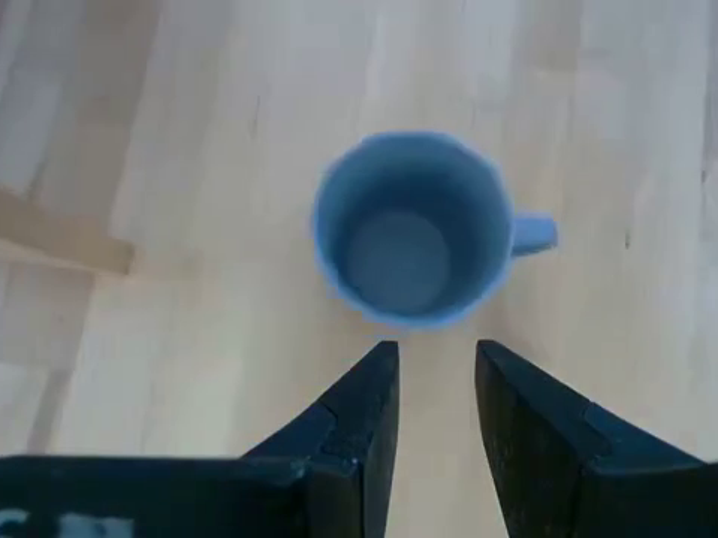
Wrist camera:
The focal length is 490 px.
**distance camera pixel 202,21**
about 33.0 centimeters

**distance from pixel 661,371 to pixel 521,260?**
about 11.6 centimeters

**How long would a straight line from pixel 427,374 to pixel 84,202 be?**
about 23.8 centimeters

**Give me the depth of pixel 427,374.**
about 29.8 centimeters

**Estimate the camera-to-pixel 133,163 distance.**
about 31.5 centimeters

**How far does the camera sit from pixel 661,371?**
about 30.0 centimeters

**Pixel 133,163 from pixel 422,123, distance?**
about 18.7 centimeters

